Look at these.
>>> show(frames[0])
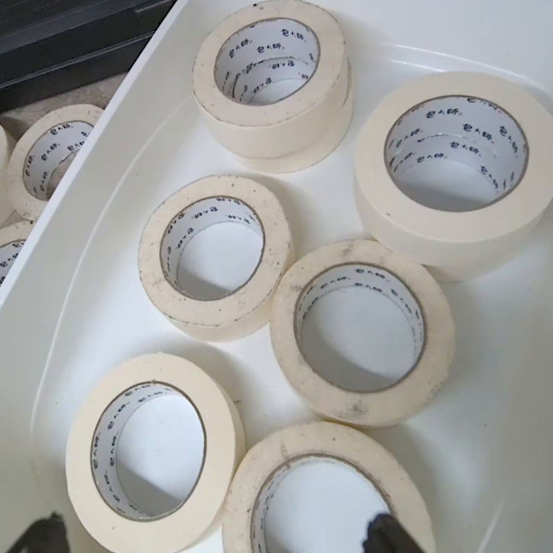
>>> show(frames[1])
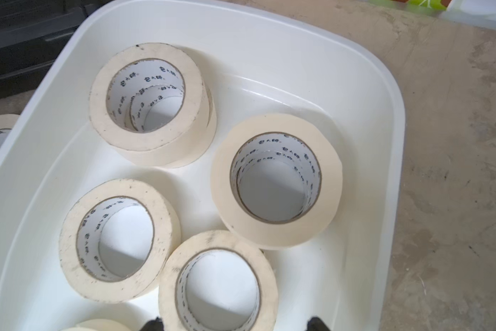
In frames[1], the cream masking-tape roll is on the left.
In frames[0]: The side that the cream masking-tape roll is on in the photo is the right.
